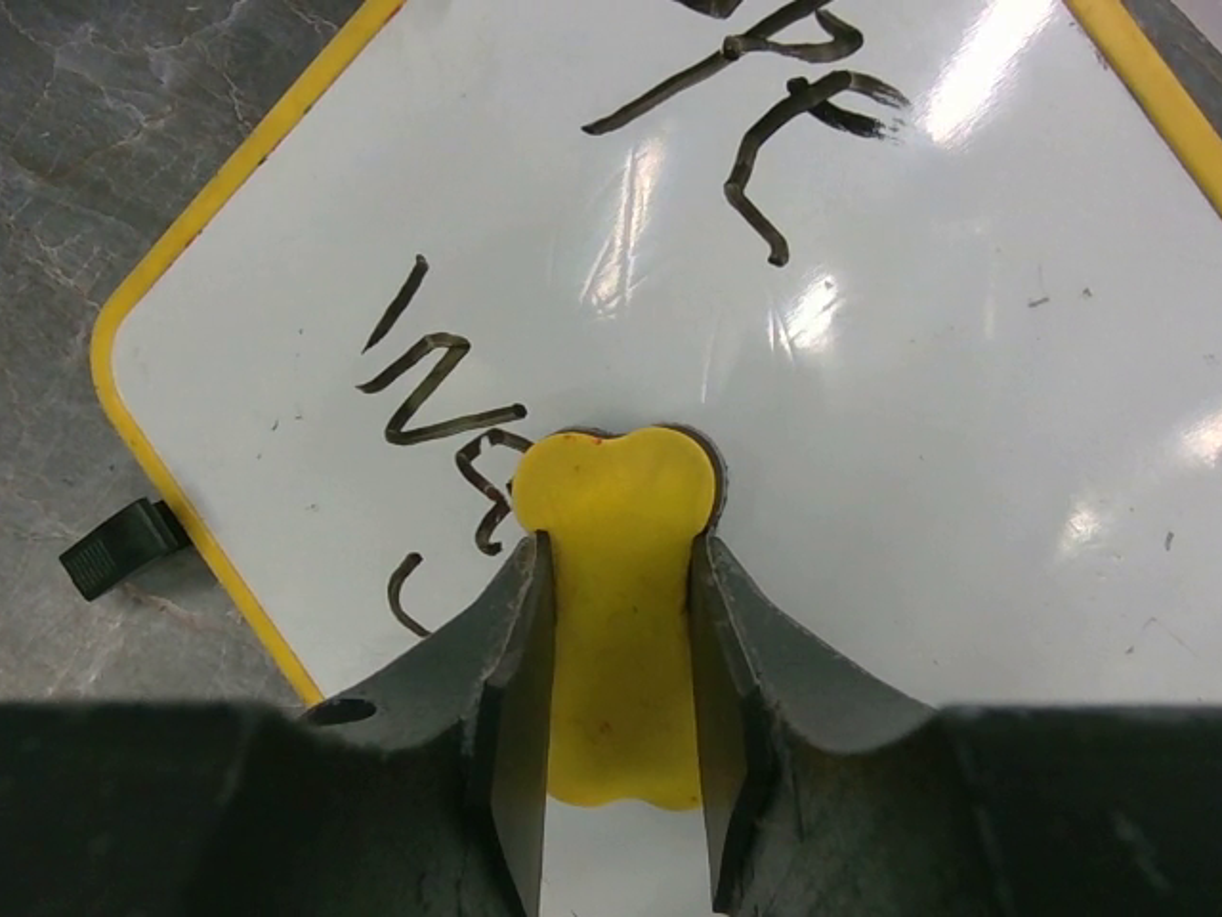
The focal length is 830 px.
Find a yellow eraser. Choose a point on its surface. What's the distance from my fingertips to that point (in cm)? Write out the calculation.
Where the fingertips would meet: at (626, 554), depth ≈ 15.0 cm
Yellow eraser: at (613, 491), depth ≈ 14.1 cm
Forward = object depth - fingertip depth = 14.1 - 15.0 = -0.9 cm
Right of the fingertips ≈ -0.2 cm
Down from the fingertips ≈ -1.2 cm
Distance = sqrt(forward^2 + right^2 + down^2) = sqrt((-0.9)^2 + (-0.2)^2 + (-1.2)^2) = 1.5 cm
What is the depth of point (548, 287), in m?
0.163
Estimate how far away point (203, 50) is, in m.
0.250
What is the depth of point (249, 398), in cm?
19.3
